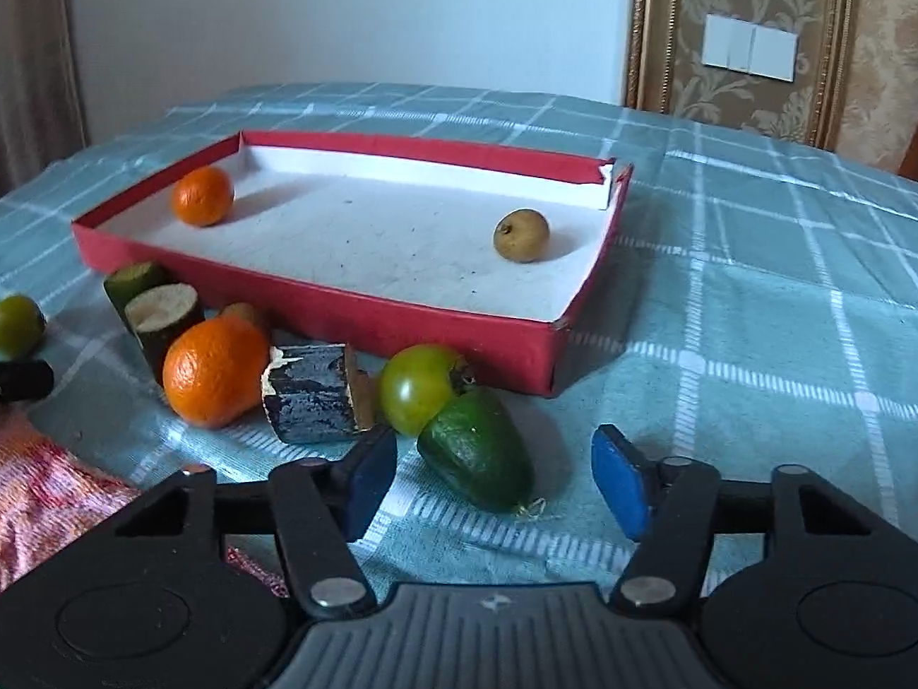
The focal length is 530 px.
**How wide is the small brown fruit seen at <520, 239>, for grasping purposes in meters?**
About 0.03 m

**Would you mind estimating how wide the green tomato seen at <422, 376> is in meters?**
About 0.03 m

**Which object, the green tomato seen at <422, 376> or the red box seen at <316, 245>, has more distance to the camera?**
The red box

